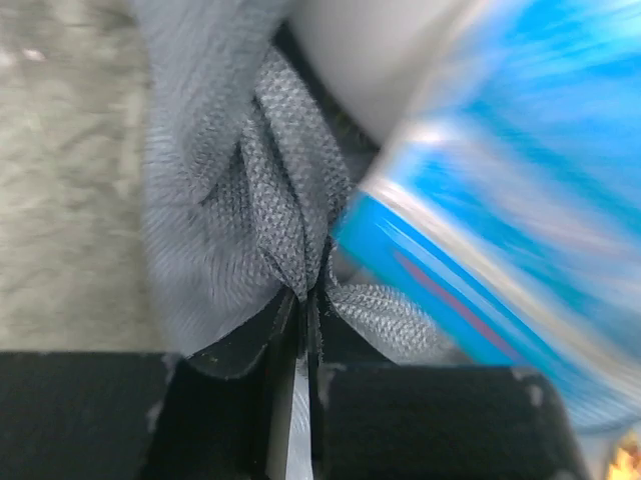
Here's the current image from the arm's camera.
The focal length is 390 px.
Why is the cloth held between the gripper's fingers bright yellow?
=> It isn't yellow; it's grey.
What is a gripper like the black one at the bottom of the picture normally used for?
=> Grasping and holding things
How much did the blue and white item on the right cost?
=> The photo doesn't show its price, so I can't tell.
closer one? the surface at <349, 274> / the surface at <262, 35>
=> In this photo, of the surface at <349, 274> and the surface at <262, 35>, the one closer to the camera is the surface at <262, 35>.
